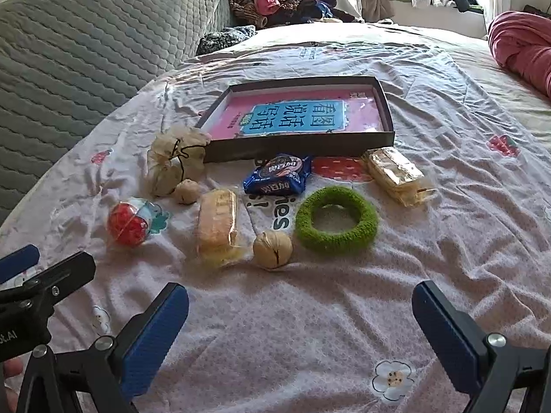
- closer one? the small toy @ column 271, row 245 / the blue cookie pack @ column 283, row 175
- The small toy.
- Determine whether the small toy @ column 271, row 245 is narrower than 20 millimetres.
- No.
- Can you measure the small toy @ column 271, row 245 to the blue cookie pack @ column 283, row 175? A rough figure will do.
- 4 inches.
